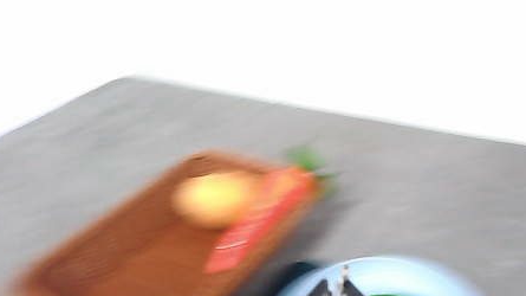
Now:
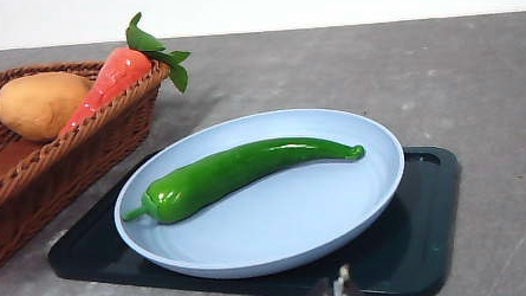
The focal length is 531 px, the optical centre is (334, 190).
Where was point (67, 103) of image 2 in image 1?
[237, 206]
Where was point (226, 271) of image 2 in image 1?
out of view
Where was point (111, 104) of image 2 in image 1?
[277, 228]
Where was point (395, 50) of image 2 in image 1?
[508, 185]
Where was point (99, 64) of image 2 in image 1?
[263, 170]
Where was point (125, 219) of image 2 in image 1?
out of view
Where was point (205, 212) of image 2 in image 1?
out of view
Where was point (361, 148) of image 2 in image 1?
out of view
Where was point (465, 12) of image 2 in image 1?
out of view
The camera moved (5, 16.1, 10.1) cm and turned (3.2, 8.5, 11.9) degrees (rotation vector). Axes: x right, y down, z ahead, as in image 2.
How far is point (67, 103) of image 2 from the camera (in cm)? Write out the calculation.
Same point in image 1: (237, 206)
Lens distortion: small
Without the rotation = (237, 206) rotated by (-3.2, -8.5, -11.9) degrees = (162, 266)
Disparity in y = 266 - 103 = 163 px
Pixels from centre = 266 - 190 = 76 px
Depth = (focal length · move down - pixels from centre · move ahead) / disparity = (531 · 16.1 - 76 · 10.1) / 163 = (8549.1 - 767.6) / 163 = 7781.5 / 163 = 47.7 cm
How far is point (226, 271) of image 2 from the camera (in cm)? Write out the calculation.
Same point in image 1: out of view, so can't triangulate
Depth ≈ 29.9 cm
